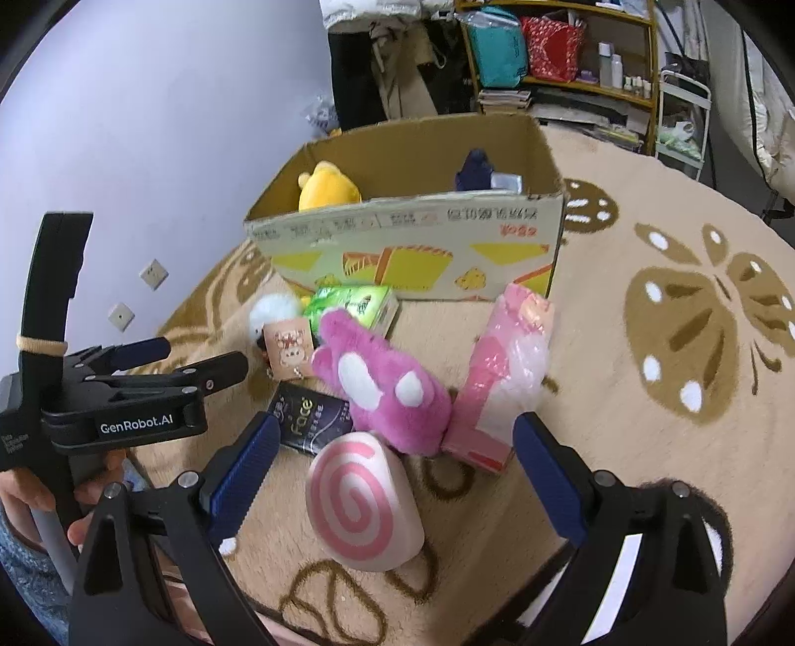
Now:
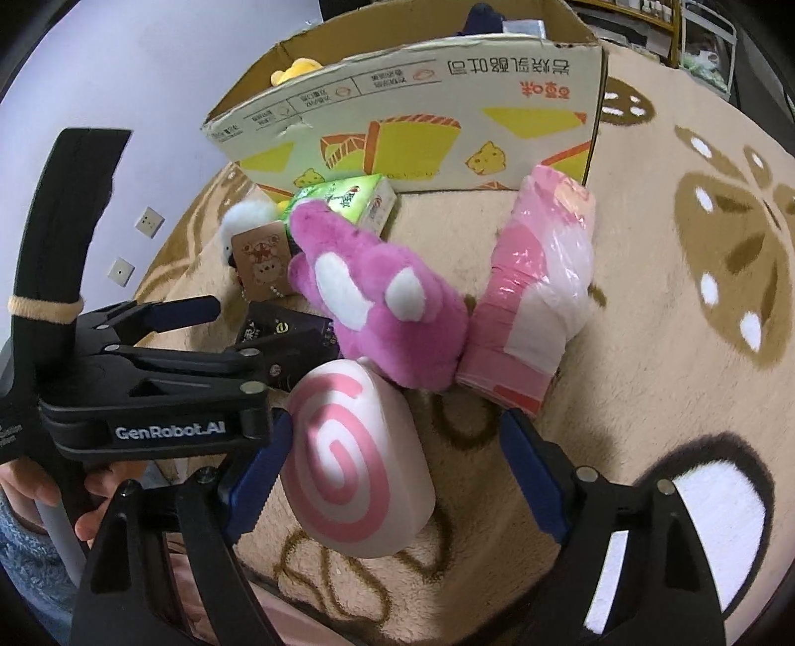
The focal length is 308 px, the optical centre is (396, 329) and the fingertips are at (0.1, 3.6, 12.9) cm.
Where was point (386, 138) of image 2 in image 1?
[395, 260]
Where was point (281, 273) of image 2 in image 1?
[304, 359]
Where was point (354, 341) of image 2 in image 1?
[366, 418]
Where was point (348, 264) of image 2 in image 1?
[366, 363]
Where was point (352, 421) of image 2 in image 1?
[367, 474]
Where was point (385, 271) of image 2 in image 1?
[395, 372]
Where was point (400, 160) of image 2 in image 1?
[404, 277]
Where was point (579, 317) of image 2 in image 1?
[533, 403]
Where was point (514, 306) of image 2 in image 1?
[484, 397]
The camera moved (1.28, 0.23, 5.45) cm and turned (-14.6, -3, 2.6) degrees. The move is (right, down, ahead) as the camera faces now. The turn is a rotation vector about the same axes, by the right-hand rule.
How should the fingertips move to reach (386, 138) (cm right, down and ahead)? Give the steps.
Match in image 1: (395, 260)
Lens distortion: too large to triangulate
Estimated depth ≈ 15.3 cm
Right of the camera ≈ -0.6 cm
Down from the camera ≈ -11.1 cm
Offset = (right, down, depth) - fingertips = (-0.6, -11.1, 15.3) - (0.1, 3.6, 12.9) = (-0.7, -14.7, 2.4) cm
Is that point where the fingertips would close? no
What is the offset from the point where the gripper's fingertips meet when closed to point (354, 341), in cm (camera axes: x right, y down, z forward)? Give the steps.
Match in image 1: (366, 418)
Lens distortion: small
With the camera's turn undone = (366, 418) rotated by (14.6, 3, -2.6) degrees = (385, 338)
Parallax in x = 385 - 354 = 31 px
Pixels from centre = 385 - 396 = -11 px
Depth = (focal length · move right - pixels from centre · move ahead) / parallax = (308 · 1.28 - (-11) · 5.45) / 31 = (394.24 - (-59.95)) / 31 = 454.19 / 31 = 14.7 cm
Right of the camera = (x - centre x) · depth / focal length = (354 - 396) · 14.7 / 308 = -2.0 cm
Down from the camera = (y - centre y) · depth / focal length = (341 - 329) · 14.7 / 308 = 0.6 cm
Offset = (right, down, depth) - fingertips = (-2.0, 0.6, 14.7) - (0.1, 3.6, 12.9) = (-2.1, -3.0, 1.8) cm
Is that point where the fingertips would close? no
